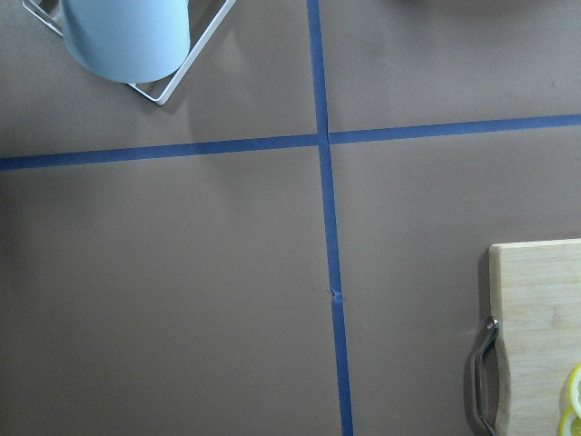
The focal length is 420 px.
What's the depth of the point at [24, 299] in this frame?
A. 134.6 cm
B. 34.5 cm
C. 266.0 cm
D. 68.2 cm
B.
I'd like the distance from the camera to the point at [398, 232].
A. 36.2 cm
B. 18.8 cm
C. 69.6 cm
A.
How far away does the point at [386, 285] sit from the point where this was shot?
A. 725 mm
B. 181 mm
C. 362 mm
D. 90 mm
C.
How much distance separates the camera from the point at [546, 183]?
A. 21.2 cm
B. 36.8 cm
B.
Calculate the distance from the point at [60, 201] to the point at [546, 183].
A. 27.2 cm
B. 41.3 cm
B.
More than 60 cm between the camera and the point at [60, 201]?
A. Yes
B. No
B.
